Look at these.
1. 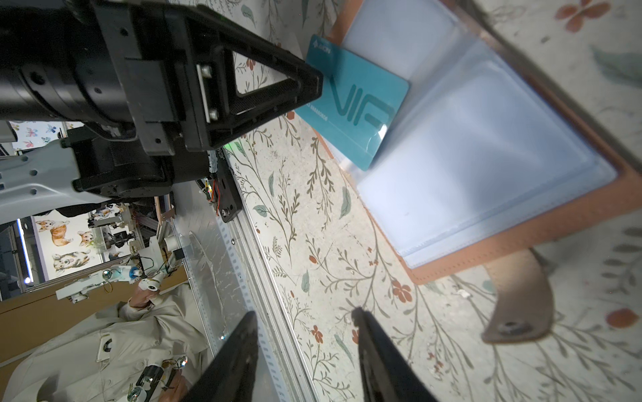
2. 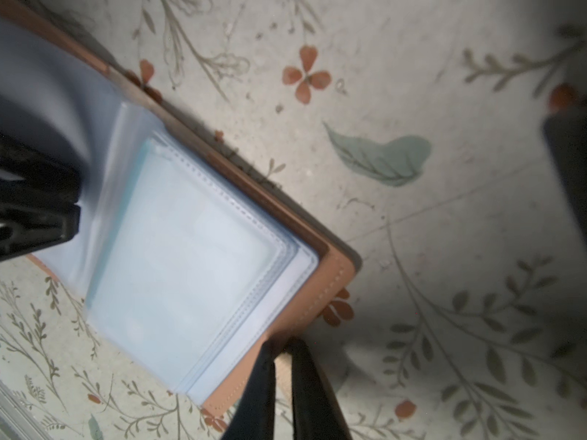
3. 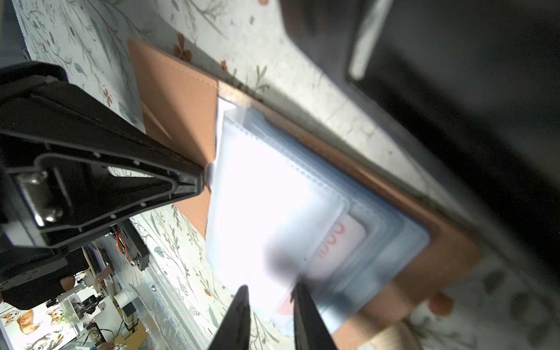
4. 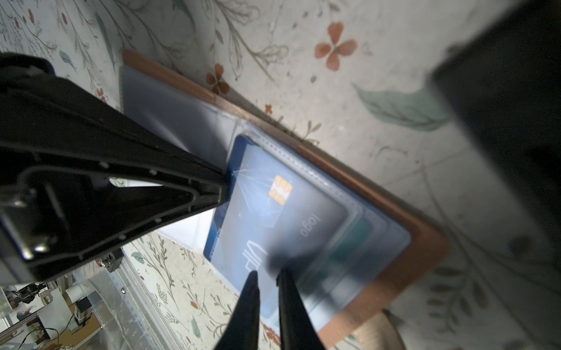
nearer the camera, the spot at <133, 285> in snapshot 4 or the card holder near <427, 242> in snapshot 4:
card holder near <427, 242> in snapshot 4
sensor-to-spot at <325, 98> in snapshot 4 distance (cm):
7.0
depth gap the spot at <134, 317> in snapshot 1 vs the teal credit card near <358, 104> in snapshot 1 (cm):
69.8
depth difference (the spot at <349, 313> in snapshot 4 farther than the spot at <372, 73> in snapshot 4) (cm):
2.3
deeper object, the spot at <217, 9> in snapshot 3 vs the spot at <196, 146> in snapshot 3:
spot at <196, 146> in snapshot 3
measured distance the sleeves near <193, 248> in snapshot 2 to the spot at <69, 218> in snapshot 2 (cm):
4.4
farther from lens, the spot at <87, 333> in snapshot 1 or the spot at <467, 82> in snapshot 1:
spot at <87, 333> in snapshot 1
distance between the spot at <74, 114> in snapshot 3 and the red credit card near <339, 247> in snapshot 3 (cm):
12.8
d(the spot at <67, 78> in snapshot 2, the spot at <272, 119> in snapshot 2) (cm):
7.6
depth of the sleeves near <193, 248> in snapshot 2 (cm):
8.7
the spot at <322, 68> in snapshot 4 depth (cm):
6.8
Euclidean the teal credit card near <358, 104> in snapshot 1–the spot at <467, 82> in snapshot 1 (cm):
5.9
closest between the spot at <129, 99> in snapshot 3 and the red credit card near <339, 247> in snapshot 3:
red credit card near <339, 247> in snapshot 3
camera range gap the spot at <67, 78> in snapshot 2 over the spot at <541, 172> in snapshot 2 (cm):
2.2
